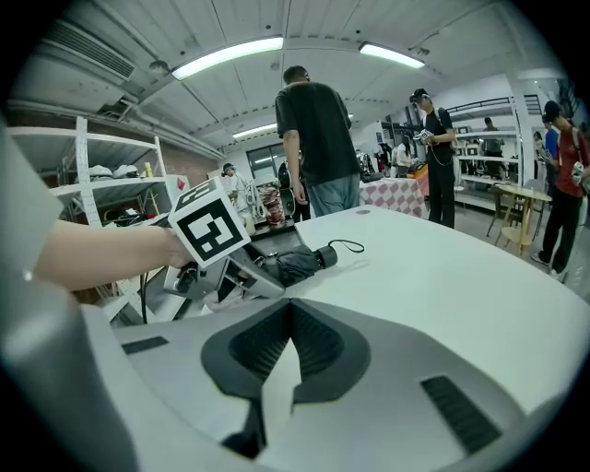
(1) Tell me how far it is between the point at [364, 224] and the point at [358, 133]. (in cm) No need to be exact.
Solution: 573 cm.
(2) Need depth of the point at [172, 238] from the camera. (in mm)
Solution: 148 mm.
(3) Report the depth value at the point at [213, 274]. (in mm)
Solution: 146 mm.
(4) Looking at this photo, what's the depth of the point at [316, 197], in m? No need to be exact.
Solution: 0.84 m.
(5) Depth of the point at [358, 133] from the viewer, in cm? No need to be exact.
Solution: 426 cm.
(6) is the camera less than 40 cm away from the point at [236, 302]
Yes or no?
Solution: Yes.
